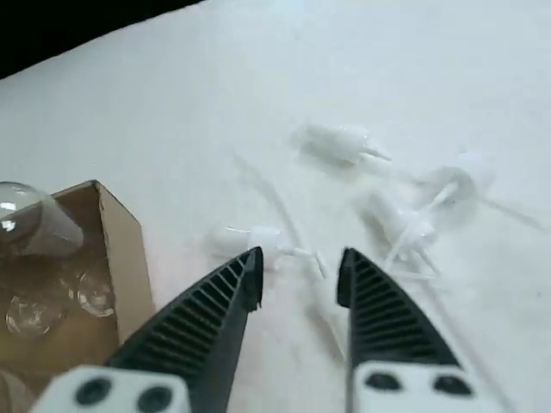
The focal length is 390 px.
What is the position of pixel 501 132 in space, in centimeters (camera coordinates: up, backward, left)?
(4.9, -25.5, -14.3)

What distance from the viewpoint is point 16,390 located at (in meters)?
0.20

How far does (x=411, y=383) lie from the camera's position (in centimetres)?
7.4

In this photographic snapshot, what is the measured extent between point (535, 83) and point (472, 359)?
204 millimetres

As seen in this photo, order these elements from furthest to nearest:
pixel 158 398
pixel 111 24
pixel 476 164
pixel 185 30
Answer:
pixel 111 24 → pixel 185 30 → pixel 476 164 → pixel 158 398

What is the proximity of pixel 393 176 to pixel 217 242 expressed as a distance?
119 mm

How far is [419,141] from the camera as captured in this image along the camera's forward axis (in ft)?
0.86

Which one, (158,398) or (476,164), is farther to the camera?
(476,164)

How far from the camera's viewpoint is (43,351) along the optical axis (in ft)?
0.70

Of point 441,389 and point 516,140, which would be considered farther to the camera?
point 516,140

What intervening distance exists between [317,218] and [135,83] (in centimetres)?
21.5

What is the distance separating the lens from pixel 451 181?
0.784 feet

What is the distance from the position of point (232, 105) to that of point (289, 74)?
0.06 meters

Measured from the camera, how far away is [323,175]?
256 millimetres

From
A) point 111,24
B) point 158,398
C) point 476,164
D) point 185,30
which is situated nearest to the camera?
point 158,398

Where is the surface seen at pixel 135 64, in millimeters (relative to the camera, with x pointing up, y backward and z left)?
(130, -357, 135)

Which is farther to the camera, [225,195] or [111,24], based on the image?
[111,24]

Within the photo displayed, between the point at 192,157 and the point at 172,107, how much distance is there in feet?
0.20

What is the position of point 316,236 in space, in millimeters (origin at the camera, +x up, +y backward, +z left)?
(-18, -232, -20)

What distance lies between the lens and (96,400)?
6.8 cm

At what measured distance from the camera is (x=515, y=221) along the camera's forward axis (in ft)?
0.71

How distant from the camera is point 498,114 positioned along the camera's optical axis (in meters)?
0.26

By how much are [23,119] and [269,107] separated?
21.8 centimetres
